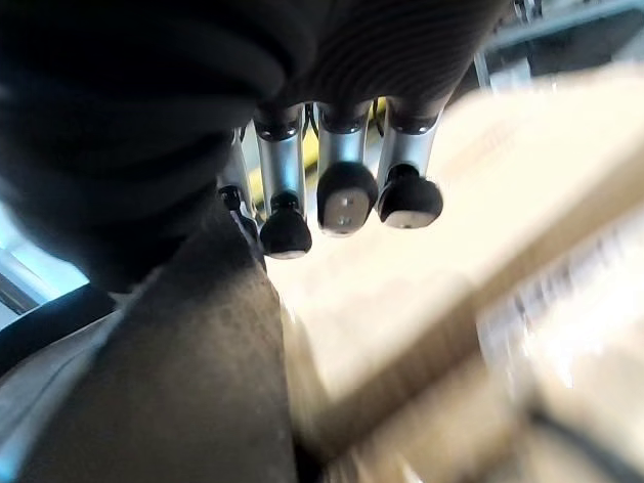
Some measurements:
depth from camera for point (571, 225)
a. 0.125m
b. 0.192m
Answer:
a
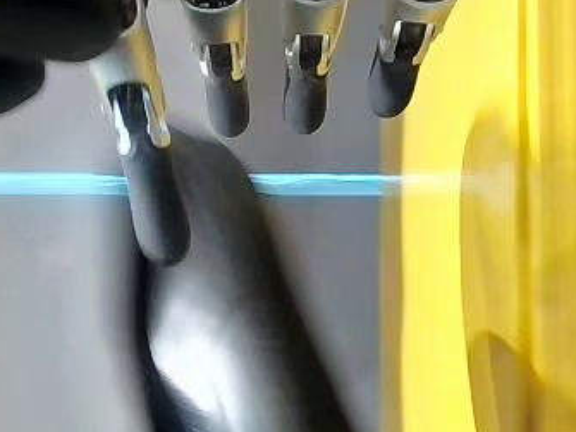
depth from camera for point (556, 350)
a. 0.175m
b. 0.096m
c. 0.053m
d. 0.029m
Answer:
a
